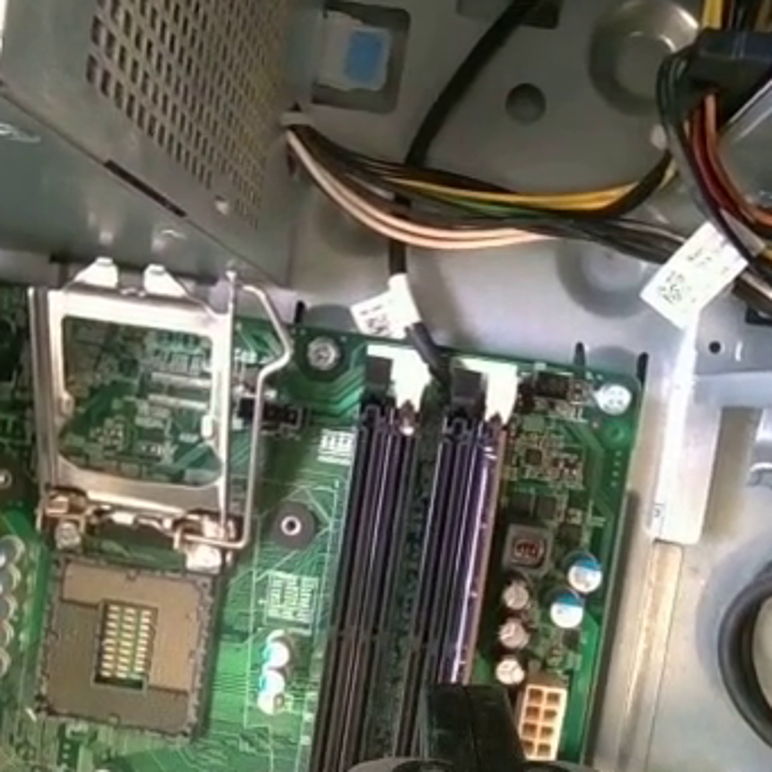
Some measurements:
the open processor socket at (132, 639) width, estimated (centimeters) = 4
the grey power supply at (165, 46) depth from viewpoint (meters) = 0.12
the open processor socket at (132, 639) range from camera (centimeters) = 22
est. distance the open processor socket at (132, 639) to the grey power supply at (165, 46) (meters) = 0.15
